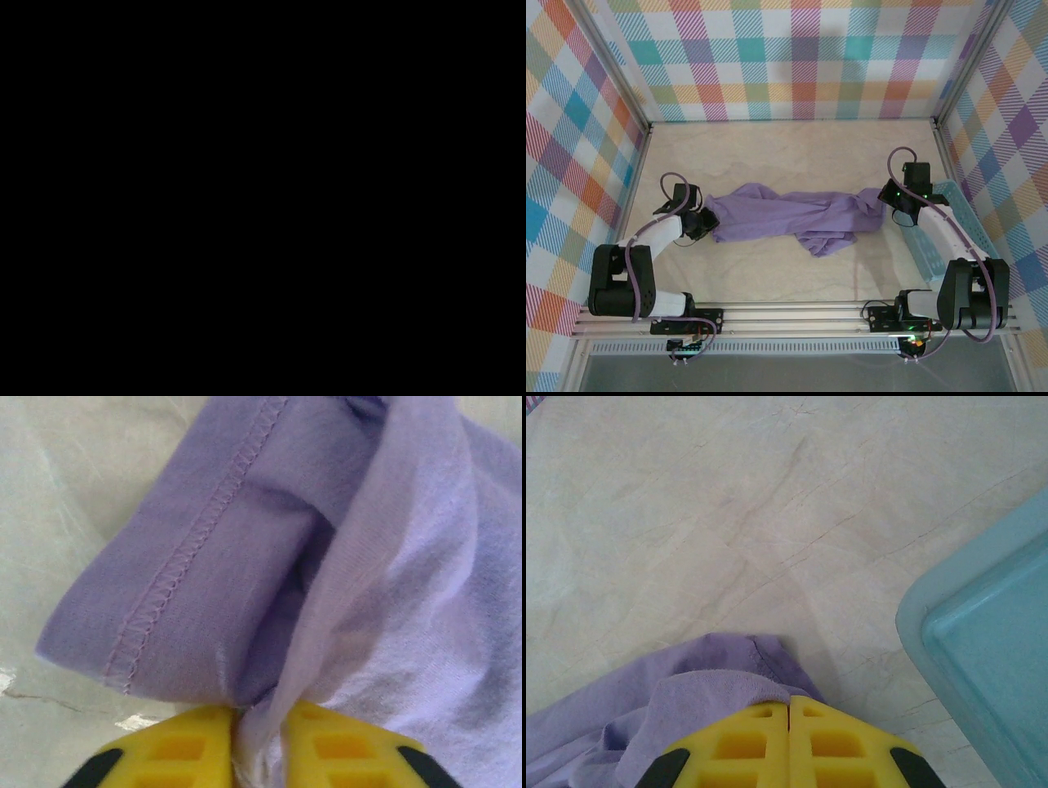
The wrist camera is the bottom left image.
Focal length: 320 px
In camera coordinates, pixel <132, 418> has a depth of 3.3 inches.
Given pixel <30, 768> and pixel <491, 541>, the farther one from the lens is pixel <491, 541>.
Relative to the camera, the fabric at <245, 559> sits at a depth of 3.3 inches.
